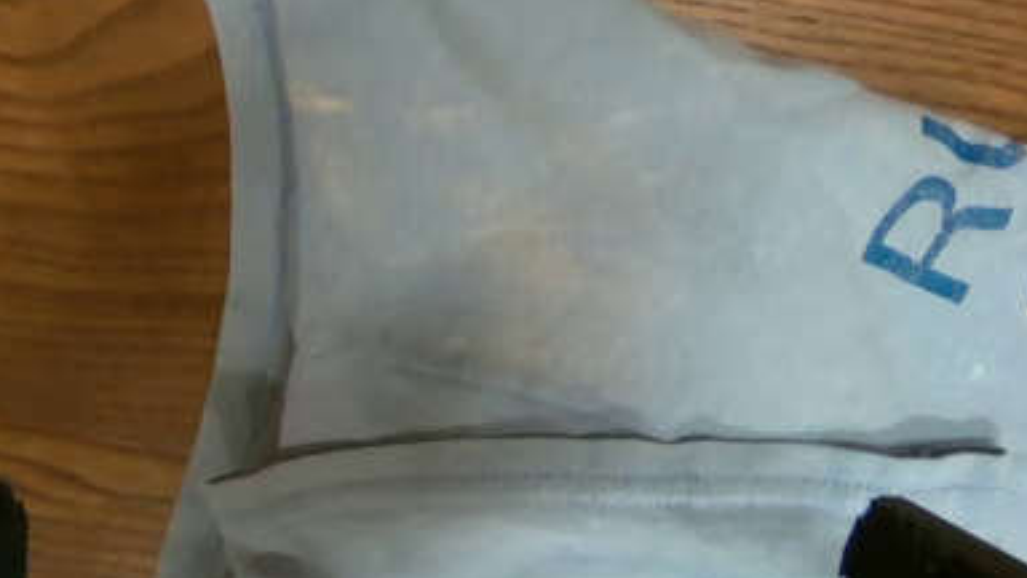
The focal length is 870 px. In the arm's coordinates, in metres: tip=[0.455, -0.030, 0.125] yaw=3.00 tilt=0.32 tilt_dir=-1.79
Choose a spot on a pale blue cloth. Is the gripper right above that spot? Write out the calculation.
Pale blue cloth: at (608, 242)
Spot straight below the gripper: (426, 289)
Offset right in the picture ≈ 0.045 m
Offset up in the picture ≈ 0.013 m
Picture right, in the arm's axes = (cos(yaw), sin(yaw)) = (cos(3.00), sin(3.00)) = (-0.990, 0.141)
Picture up, in the arm's axes = (-sin(yaw), cos(yaw)) = (-0.141, -0.990)
Move = offset right × picture right + offset up × picture up = 0.045 × (-0.990, 0.141) + 0.013 × (-0.141, -0.990) = (-0.046, -0.007) m
Goal = tip + move = (0.455, -0.030) + (-0.046, -0.007) = (0.409, -0.037) m
Length of the move = √((-0.046)² + (-0.007)²) = 0.047 m
Lined up (within 0.02 m)? 0.047 ≥ 0.02, so no
